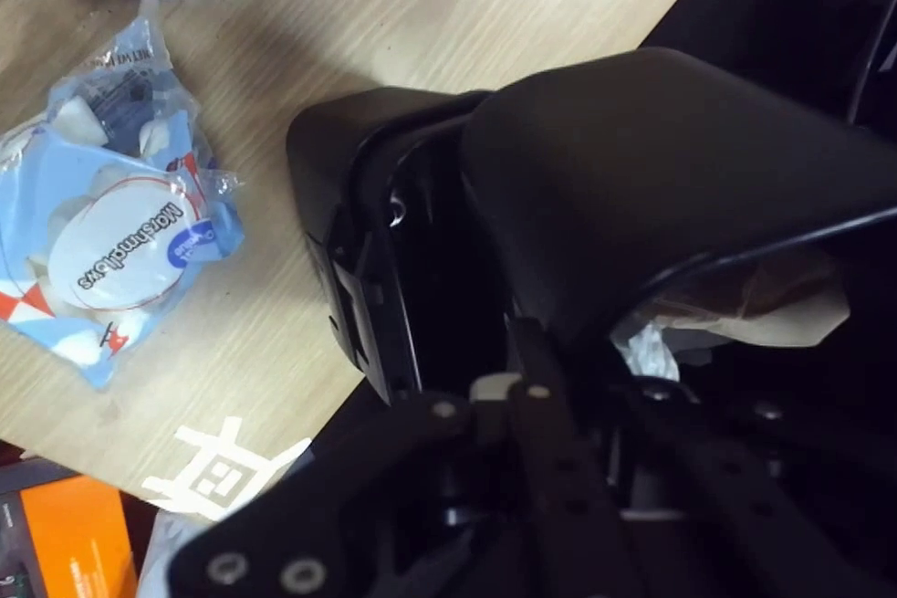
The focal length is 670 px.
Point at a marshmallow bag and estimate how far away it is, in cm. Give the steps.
Location: (70, 229)
Endpoints: (10, 130), (162, 315)
Apparent size = sqrt((162 - 10)**2 + (315 - 130)**2) = 239 px
Real size ~ 13.5 cm
Depth = focal length * real size / apparent size = 670 * 13.5 / 239 = 37.8 cm
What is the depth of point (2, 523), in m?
0.621
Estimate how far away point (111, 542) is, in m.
0.676
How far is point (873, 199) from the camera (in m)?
0.137
